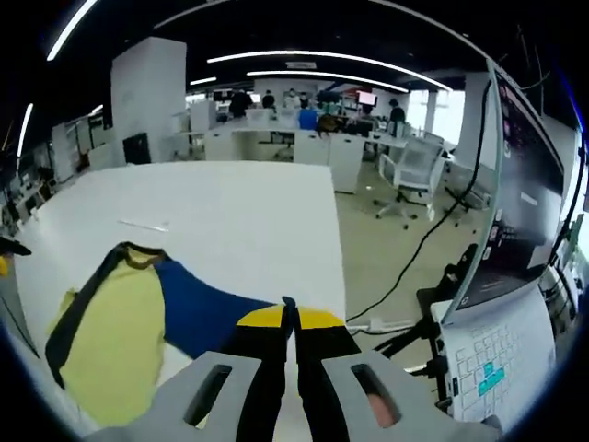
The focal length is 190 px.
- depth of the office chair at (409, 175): 157.4 cm.
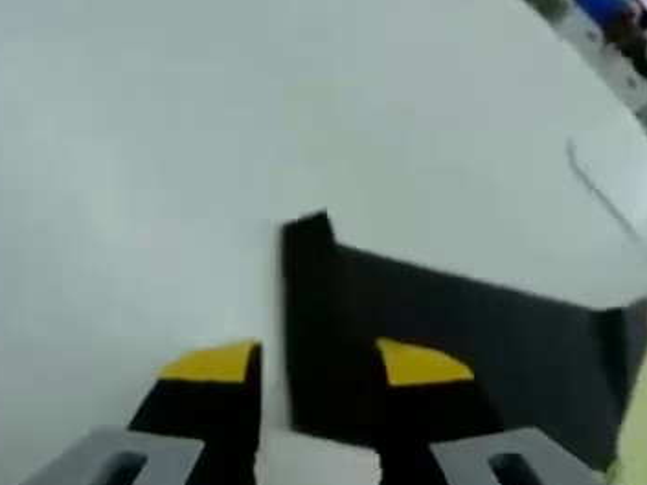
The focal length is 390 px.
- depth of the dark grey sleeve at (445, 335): 18.3 cm.
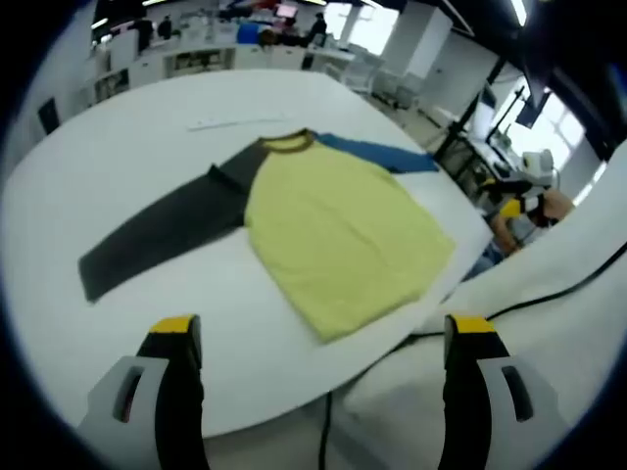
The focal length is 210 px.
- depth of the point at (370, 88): 202.2 cm.
